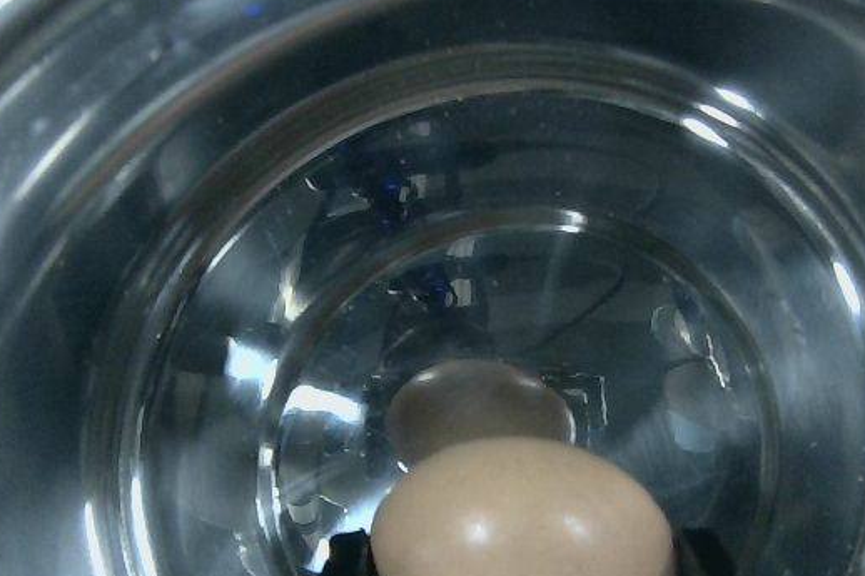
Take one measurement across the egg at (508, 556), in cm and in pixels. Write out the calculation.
Real size ≈ 5.7 cm
Opposite edges: (374, 556), (673, 556)
Size in pixels = 673 − 374 = 299 px
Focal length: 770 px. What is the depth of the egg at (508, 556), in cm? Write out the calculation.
Depth = focal length × real size / size in pixels = 770 × 5.7 / 299 = 14.7 cm
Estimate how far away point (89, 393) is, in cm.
16.2
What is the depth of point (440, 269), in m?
0.194
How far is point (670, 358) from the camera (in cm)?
20.2
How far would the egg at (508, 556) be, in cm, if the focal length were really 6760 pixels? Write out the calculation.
Depth = focal length × real size / size in pixels = 6760 × 5.7 / 299 = 128.9 cm
